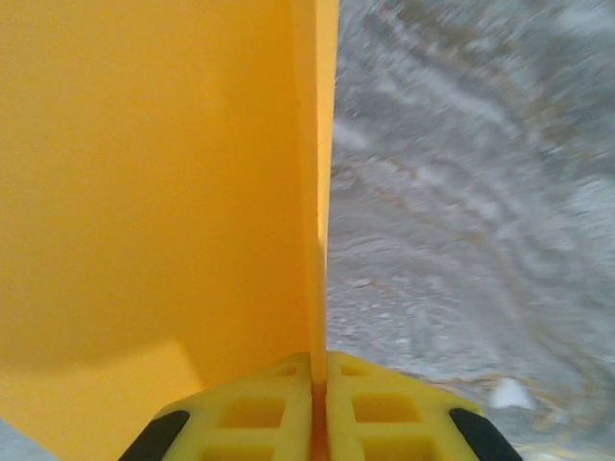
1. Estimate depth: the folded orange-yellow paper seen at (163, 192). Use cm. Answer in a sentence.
The range from the camera to the folded orange-yellow paper seen at (163, 192) is 13.5 cm.
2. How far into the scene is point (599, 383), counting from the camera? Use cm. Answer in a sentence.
Looking through the camera, point (599, 383) is about 20.5 cm away.
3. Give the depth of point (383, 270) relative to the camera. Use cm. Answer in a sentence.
In this image, the depth of point (383, 270) is roughly 22.4 cm.
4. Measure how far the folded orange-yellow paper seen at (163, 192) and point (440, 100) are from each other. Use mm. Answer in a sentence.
Taking depth into account, the folded orange-yellow paper seen at (163, 192) and point (440, 100) are 170 mm apart.
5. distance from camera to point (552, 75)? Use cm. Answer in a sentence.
From the viewpoint of this photo, point (552, 75) is 21.6 cm away.
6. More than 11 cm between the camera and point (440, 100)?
Yes
